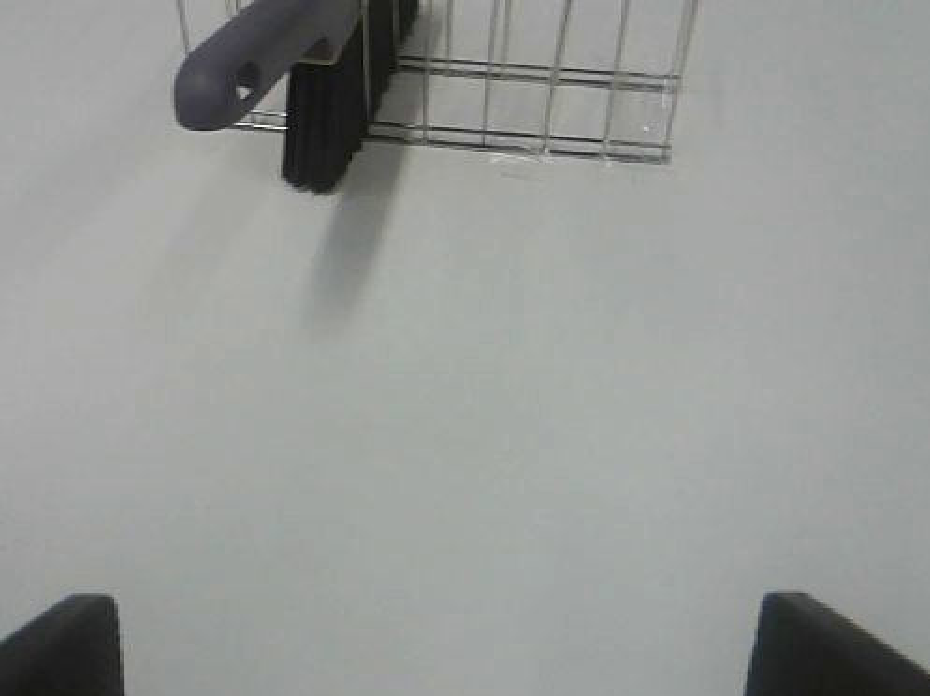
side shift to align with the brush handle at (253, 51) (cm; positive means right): -6.9
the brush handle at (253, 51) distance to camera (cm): 39.6
